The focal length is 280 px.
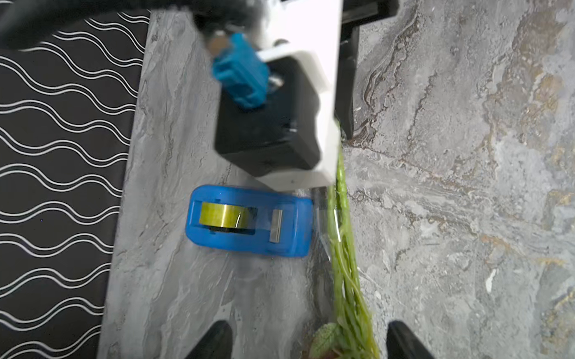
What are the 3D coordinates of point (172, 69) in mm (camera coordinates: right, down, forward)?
(-159, -146, 398)

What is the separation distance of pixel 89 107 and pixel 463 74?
46.8 cm

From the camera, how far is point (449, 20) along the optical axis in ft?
0.663

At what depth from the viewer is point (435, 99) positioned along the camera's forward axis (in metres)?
0.204

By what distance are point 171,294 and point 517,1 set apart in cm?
42.4

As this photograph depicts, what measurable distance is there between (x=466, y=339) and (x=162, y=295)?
1.059ft

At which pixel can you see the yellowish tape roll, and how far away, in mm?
(221, 218), 240 mm

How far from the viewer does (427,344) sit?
195 mm

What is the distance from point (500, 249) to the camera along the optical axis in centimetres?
17.5

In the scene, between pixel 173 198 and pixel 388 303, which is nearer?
pixel 388 303

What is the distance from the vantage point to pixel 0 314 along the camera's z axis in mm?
356

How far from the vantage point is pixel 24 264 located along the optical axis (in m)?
0.370

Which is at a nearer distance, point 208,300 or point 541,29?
point 541,29

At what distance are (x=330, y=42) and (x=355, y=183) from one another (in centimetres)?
16.0

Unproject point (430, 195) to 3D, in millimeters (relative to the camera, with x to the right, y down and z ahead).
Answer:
(110, 11, 201)

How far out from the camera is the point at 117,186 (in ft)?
1.450

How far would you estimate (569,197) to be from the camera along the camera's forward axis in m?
0.157

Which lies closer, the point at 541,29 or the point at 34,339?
the point at 541,29
